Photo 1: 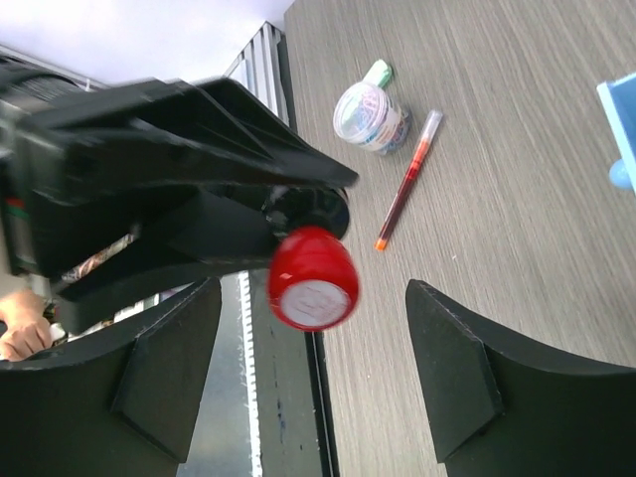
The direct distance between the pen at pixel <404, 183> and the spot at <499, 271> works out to 12.2cm.
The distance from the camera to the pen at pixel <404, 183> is 37.4cm.
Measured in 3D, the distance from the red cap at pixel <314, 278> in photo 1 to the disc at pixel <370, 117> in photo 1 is 27.3cm.
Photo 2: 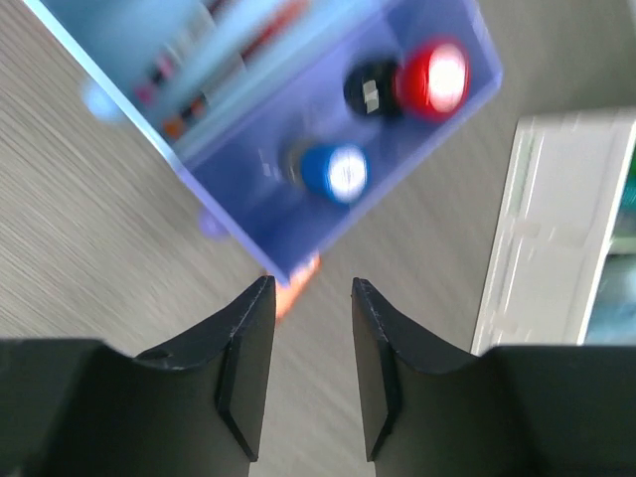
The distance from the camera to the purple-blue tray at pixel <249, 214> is 24.7cm.
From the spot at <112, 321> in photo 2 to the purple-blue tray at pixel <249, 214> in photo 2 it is 10.5cm.
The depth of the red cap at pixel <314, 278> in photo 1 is 13.5cm.
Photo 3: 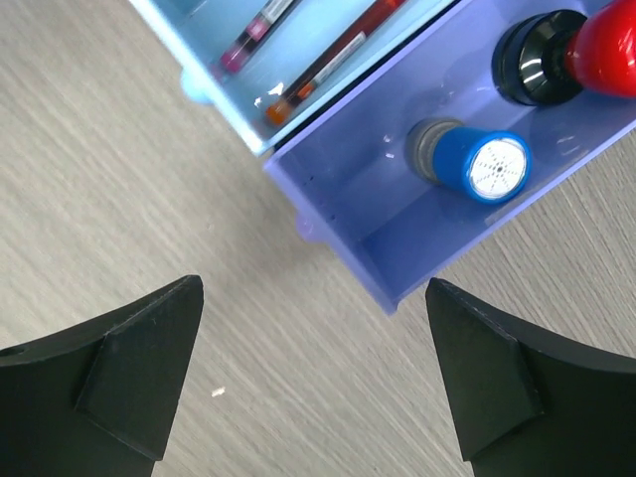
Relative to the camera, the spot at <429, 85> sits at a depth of 19.5cm.
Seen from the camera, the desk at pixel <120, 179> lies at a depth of 20.3cm.
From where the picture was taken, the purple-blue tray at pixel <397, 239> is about 18.7cm away.
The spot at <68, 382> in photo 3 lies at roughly 7.1cm from the camera.
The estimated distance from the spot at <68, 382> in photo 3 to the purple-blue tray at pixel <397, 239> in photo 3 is 14.5cm.
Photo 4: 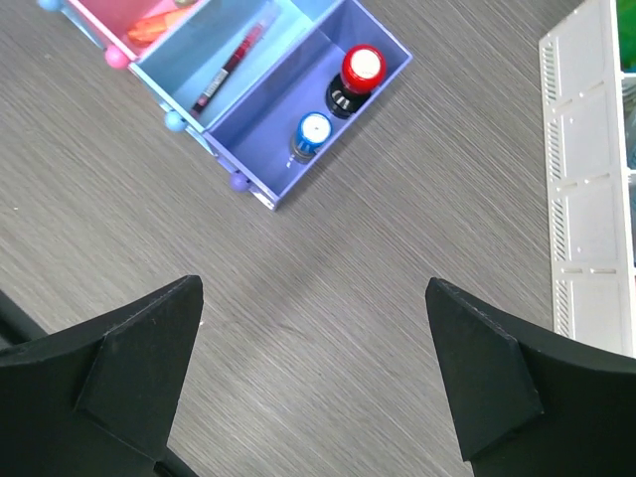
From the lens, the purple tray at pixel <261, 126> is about 36.9cm away.
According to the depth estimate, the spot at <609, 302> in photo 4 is 32.1cm from the camera.
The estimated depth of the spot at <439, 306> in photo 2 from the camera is 32.6cm.
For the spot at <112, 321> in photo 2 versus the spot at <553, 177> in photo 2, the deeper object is the spot at <553, 177> in photo 2.
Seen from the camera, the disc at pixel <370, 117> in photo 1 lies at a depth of 37.0cm.
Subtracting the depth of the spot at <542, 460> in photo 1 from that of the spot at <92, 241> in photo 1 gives 9.0cm.
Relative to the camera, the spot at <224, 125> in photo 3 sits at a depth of 19.9cm.
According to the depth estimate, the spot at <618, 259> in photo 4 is 31.2cm from the camera.
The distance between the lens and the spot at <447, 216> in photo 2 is 30.9cm.
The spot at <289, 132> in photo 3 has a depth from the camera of 13.3cm.
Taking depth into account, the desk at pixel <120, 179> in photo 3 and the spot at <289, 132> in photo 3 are 11.7cm apart.
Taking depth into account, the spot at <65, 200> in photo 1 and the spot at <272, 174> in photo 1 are 7.3cm apart.
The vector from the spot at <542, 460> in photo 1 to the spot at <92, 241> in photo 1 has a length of 16.0cm.
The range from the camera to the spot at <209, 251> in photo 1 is 18.1cm.
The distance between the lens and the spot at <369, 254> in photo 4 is 37.4cm.
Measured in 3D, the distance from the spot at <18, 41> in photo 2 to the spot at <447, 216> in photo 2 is 28.8cm.
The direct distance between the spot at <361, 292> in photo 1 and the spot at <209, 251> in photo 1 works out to 24.7cm.
